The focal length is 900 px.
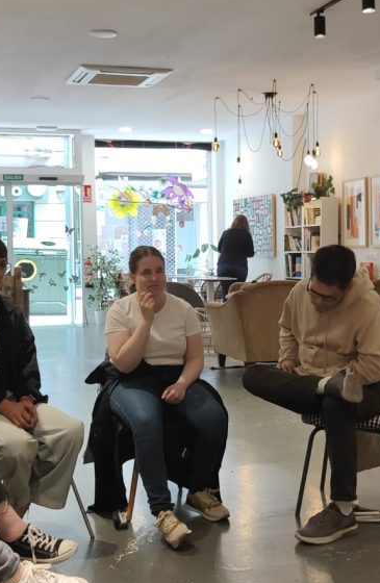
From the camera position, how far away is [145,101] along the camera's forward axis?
1127 centimetres

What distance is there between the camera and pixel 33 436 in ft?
10.8

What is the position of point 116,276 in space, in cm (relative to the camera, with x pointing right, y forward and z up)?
(-110, 1352, 22)

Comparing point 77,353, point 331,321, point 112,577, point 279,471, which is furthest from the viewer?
point 77,353

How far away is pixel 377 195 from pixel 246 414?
4.82m

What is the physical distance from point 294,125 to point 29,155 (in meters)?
4.35

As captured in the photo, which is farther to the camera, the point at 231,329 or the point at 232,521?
the point at 231,329

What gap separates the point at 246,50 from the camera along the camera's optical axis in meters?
8.21

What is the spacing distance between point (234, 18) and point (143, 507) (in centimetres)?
438

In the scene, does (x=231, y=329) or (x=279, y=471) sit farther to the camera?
(x=231, y=329)

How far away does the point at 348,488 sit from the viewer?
11.5 ft

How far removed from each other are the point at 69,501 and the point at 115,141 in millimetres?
11528

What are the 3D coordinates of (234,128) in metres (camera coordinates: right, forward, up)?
(0.69, 13.96, 2.52)

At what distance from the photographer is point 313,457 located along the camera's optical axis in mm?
4810

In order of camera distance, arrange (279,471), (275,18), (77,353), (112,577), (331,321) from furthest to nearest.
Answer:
(77,353) → (275,18) → (279,471) → (331,321) → (112,577)

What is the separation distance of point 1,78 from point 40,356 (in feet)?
9.76

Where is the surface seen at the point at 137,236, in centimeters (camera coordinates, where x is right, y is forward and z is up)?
(-89, 1553, 94)

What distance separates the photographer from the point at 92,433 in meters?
3.78

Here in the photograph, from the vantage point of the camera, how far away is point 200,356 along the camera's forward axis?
3.85m

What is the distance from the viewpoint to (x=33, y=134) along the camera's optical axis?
1408 centimetres

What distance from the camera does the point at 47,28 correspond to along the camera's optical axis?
7.49 metres

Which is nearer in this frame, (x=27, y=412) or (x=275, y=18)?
(x=27, y=412)

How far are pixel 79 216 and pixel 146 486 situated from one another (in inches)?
449
